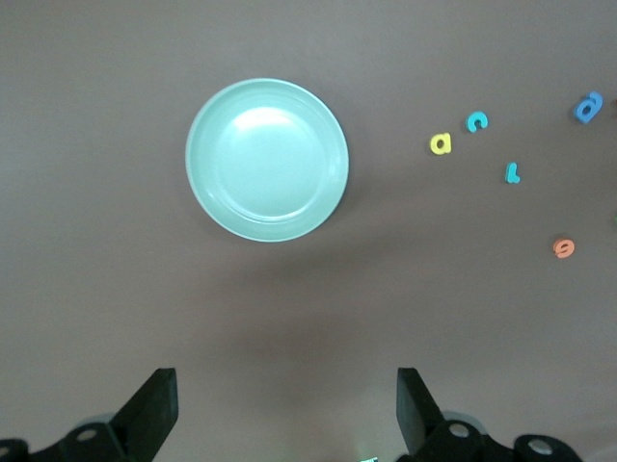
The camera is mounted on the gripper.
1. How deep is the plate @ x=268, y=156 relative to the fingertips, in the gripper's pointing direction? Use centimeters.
Around 32.1 centimeters forward.
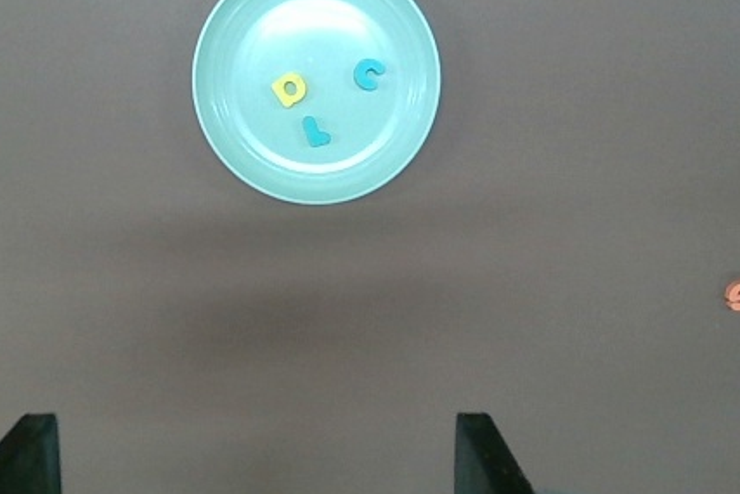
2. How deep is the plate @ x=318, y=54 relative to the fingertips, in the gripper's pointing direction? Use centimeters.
Around 39.9 centimeters forward.
